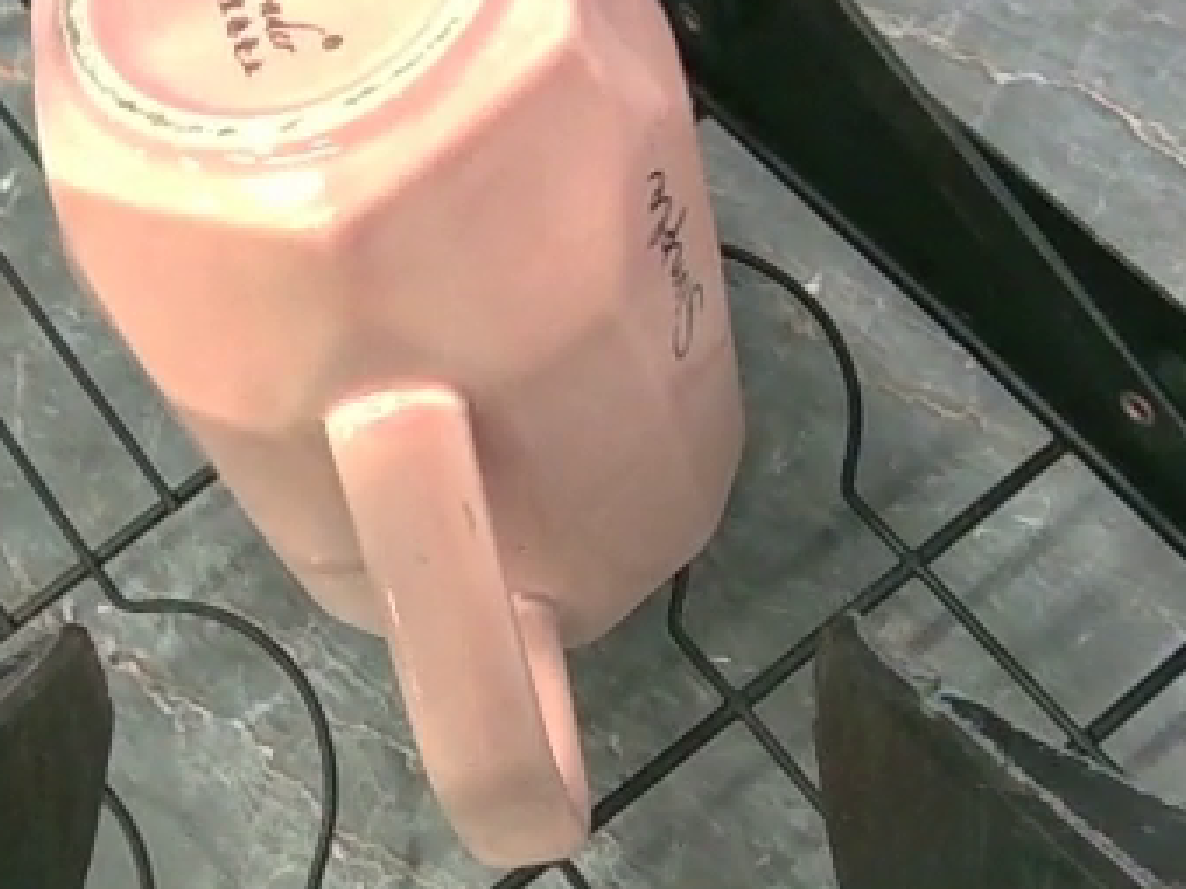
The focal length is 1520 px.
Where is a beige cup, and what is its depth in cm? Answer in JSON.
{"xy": [362, 82], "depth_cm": 14.8}
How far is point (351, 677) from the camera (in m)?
0.265
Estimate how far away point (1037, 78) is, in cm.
29.2
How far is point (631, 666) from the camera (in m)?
0.253
